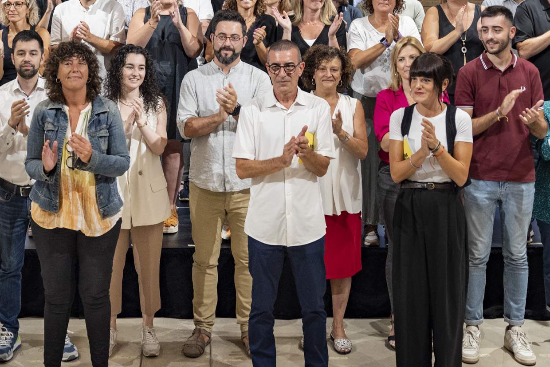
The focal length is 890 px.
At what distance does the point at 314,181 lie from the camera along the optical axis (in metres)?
3.88

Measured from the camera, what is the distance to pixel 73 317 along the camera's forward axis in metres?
5.22

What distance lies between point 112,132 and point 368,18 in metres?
2.04

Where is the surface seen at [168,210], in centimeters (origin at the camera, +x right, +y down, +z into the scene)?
(-55, 14, 456)

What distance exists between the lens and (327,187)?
4446 millimetres

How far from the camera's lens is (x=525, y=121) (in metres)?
4.56

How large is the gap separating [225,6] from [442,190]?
6.33 feet

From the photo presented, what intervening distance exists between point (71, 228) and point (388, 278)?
1.67m

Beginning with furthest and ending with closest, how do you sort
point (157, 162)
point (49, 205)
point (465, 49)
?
point (465, 49), point (157, 162), point (49, 205)

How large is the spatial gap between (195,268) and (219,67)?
41.6 inches

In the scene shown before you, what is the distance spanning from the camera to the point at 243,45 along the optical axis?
4.71 metres

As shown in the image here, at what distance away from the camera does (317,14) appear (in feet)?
16.7

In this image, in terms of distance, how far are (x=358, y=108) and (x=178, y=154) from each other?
1.16 m

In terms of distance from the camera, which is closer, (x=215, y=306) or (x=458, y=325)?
(x=458, y=325)

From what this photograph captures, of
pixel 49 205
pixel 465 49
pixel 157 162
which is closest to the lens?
pixel 49 205

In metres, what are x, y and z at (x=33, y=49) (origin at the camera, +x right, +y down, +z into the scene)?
(-1.17, -0.65, 4.18)

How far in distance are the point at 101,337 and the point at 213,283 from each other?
0.83 m

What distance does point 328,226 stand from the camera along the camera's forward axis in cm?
468

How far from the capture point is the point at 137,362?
15.0 feet

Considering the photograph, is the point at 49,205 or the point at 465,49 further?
the point at 465,49

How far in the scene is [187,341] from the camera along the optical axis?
470cm

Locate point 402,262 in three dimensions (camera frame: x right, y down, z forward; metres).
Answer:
(0.54, 0.33, 3.96)

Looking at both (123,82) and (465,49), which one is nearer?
(123,82)
